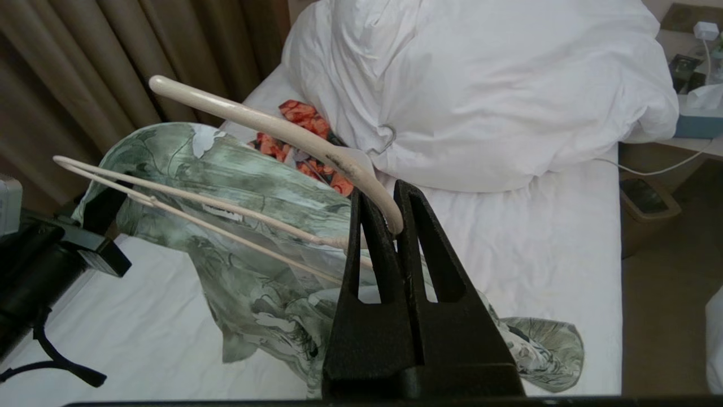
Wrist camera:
> For this photo, is the surface at (478, 275) or the surface at (663, 303) closer to the camera?
A. the surface at (663, 303)
B. the surface at (478, 275)
B.
> farther from camera: the surface at (610, 177) than the surface at (640, 181)?
A. Yes
B. No
B.
> For the surface at (413, 86) and the surface at (688, 242), which is farther from the camera?
A. the surface at (413, 86)
B. the surface at (688, 242)
B.
> Tell me how far it is between the surface at (663, 303) and the surface at (413, 86).
A. 130 cm
B. 64 cm
A.
> If you stretched a string from the surface at (640, 181) straight to the surface at (688, 242), how long would it be?
A. 191 cm
B. 92 cm
C. 22 cm
D. 45 cm
D.
